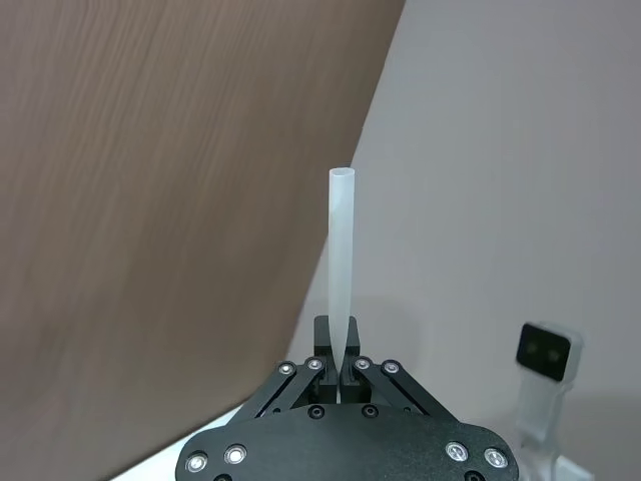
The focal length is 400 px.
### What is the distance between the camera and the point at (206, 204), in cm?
45.1 centimetres

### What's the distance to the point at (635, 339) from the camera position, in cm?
65.6 centimetres

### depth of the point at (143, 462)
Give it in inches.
19.1 inches

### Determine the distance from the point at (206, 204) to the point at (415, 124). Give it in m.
0.520 metres

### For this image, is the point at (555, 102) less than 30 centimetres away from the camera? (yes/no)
no

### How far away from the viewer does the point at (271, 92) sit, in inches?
19.6 inches

